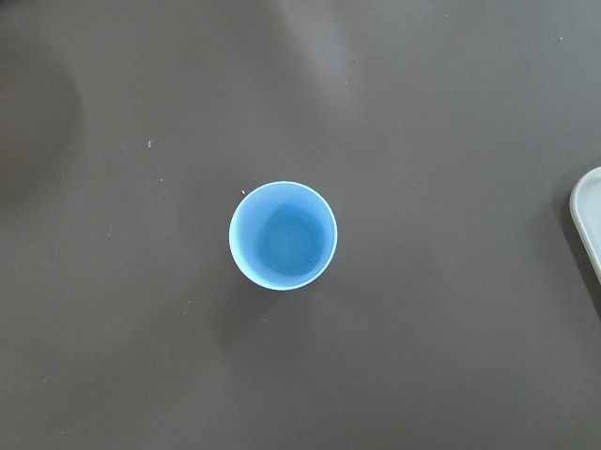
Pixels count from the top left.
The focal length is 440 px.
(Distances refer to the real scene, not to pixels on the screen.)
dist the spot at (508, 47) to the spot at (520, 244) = 0.183 m.
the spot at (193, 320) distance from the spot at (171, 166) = 0.141 m.
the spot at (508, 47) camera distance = 0.402 m.
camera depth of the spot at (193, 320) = 0.380 m.
